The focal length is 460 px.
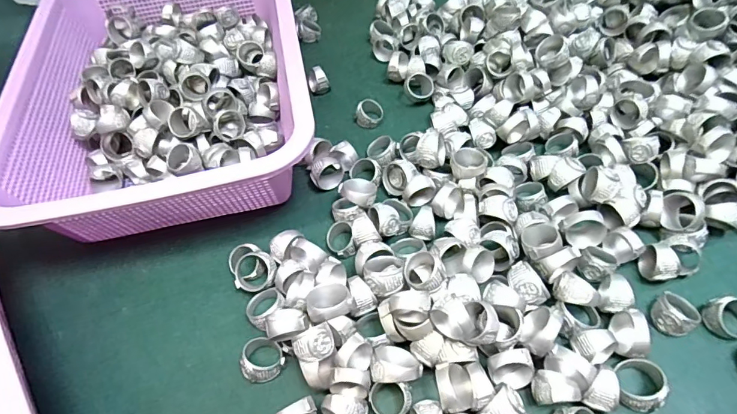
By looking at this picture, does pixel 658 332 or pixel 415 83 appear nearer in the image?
pixel 658 332

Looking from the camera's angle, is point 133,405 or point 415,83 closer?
point 133,405

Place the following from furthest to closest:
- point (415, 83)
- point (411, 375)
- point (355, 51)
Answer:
point (355, 51) > point (415, 83) > point (411, 375)

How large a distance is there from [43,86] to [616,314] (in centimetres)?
45.9

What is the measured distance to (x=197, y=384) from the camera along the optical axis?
29.2 cm

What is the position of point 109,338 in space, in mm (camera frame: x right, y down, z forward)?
(-176, 90, 315)

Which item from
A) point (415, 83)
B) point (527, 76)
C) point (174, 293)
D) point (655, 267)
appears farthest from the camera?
point (415, 83)

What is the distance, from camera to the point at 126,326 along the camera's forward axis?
319 mm

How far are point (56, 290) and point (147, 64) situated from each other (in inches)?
7.87

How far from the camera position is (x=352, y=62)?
0.468 metres

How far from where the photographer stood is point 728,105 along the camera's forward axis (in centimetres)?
31.9

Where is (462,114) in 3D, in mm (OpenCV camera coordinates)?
(76, -74, 373)

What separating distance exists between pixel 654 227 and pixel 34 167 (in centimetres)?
44.5

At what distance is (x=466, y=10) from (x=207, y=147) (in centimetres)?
27.4

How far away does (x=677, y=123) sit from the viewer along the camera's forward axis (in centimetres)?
33.9

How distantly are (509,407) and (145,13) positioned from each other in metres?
0.479

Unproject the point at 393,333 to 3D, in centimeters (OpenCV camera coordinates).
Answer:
(1.5, 7.6, 27.7)

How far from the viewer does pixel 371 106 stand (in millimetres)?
409

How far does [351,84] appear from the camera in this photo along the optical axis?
1.475 ft

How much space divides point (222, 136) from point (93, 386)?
200mm

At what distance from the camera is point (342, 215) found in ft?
1.119

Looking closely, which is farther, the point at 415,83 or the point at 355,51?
the point at 355,51

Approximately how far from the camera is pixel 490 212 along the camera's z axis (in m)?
0.323
